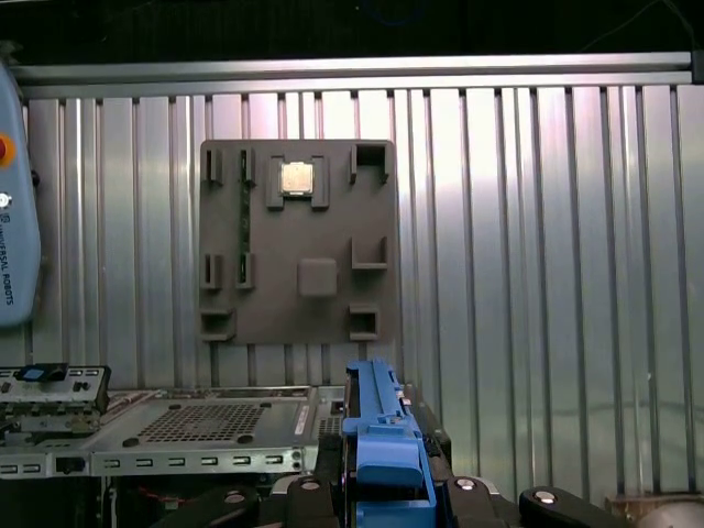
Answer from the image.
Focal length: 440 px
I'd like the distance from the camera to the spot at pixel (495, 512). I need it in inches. 3.9 inches.
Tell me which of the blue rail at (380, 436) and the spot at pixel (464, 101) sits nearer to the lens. The blue rail at (380, 436).
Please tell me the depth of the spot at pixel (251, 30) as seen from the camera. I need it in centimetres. 128.8 centimetres.
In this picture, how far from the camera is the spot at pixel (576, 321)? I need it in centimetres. 47.4 centimetres.
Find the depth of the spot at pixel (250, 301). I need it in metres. 0.458 metres.
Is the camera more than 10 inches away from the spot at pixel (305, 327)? Yes.
